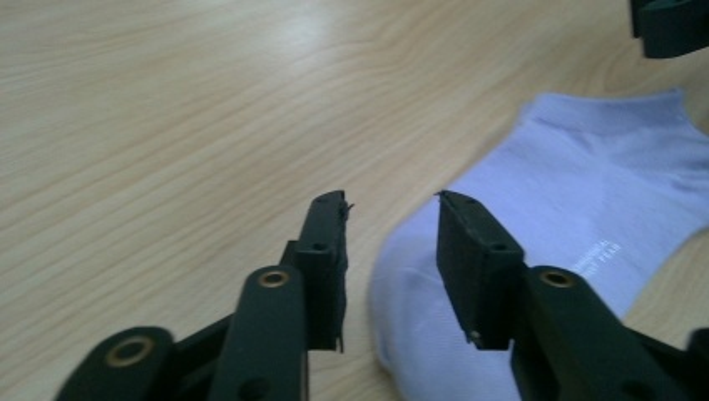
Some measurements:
distance from camera to pixel (522, 208)?
[A] 9.9 cm
[B] 5.9 cm
[C] 16.6 cm
Answer: C
distance from camera to pixel (443, 142)?
[A] 5.2 cm
[B] 18.6 cm
[C] 2.7 cm
[D] 9.8 cm
Answer: B
distance from camera to pixel (666, 30)?
[A] 46.9 cm
[B] 21.3 cm
[C] 14.3 cm
[D] 31.6 cm
Answer: C
distance from camera to pixel (255, 99)?
[A] 55.7 cm
[B] 33.0 cm
[C] 19.6 cm
Answer: C
distance from camera to pixel (445, 117)?
[A] 46.9 cm
[B] 19.5 cm
[C] 30.3 cm
Answer: B
distance from camera to pixel (323, 174)?
[A] 31.4 cm
[B] 9.5 cm
[C] 17.3 cm
Answer: C
Not the pixel distance, the real one: how far is pixel (443, 142) from pixel (666, 30)?
[A] 9.7 cm
[B] 18.2 cm
Answer: A
How far from the camera would you say pixel (49, 77) is?
[A] 9.4 cm
[B] 19.7 cm
Answer: B
